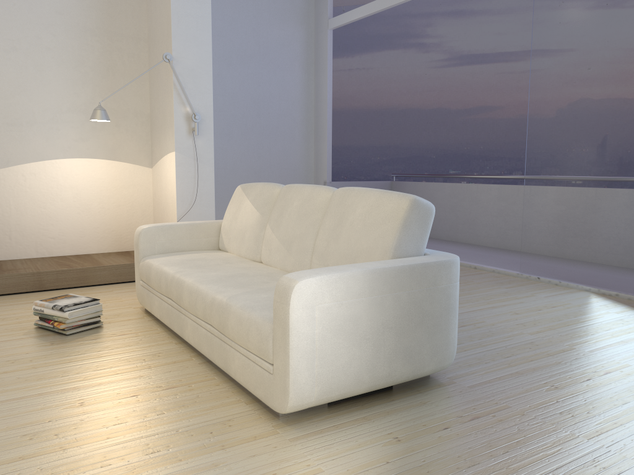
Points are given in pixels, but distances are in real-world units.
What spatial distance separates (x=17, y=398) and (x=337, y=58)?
9370 mm

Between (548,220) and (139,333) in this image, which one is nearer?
(139,333)

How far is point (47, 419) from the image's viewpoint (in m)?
2.08

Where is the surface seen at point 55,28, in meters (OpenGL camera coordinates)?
(-2.24, 1.79, -4.70)

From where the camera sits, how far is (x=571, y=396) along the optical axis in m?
2.31

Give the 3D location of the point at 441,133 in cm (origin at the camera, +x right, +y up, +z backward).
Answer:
(229, 191, -1011)

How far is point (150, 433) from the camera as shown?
1973 mm

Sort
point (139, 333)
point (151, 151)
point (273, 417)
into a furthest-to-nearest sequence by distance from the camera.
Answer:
point (151, 151), point (139, 333), point (273, 417)

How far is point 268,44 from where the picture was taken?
705 centimetres

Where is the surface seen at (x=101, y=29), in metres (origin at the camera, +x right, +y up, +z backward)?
(-1.92, 1.85, -4.89)

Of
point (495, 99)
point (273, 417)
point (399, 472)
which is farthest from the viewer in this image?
point (495, 99)

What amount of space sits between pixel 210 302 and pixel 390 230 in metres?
0.90

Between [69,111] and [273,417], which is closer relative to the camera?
[273,417]

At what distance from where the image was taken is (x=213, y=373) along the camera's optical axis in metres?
2.55

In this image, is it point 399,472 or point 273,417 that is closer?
point 399,472

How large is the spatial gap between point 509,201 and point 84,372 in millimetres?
5046

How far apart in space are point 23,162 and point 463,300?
3793 mm

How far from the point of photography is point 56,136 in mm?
4791

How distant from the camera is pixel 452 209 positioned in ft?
22.9

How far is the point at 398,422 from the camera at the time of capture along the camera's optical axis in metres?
2.07

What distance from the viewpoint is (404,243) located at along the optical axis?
2380 mm

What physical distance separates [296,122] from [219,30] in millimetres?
1509

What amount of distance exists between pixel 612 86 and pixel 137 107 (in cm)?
402
